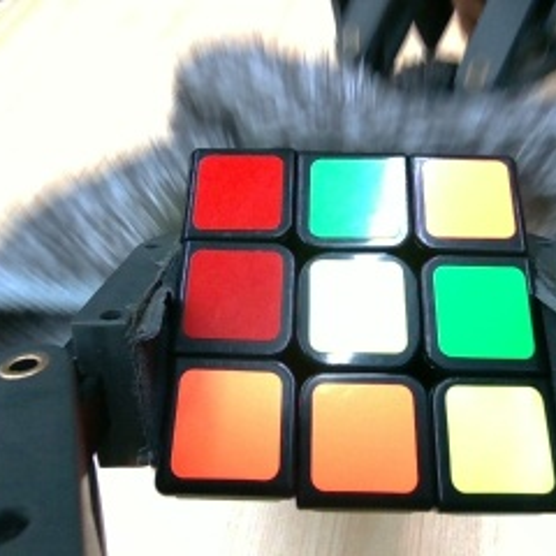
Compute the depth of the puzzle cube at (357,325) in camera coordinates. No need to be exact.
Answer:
9 centimetres
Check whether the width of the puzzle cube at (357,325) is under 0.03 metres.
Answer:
no
